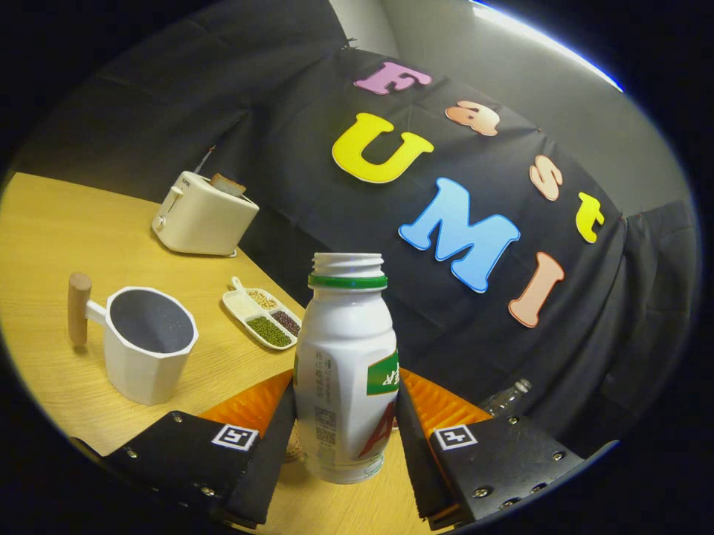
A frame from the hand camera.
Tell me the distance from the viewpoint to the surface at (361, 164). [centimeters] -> Around 77.7 centimeters
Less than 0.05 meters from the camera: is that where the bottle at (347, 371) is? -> No
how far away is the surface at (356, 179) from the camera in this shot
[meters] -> Around 0.777 meters
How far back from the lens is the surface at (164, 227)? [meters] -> Around 0.411 meters
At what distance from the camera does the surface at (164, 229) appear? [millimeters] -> Around 411 millimeters
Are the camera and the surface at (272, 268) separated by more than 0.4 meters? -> Yes
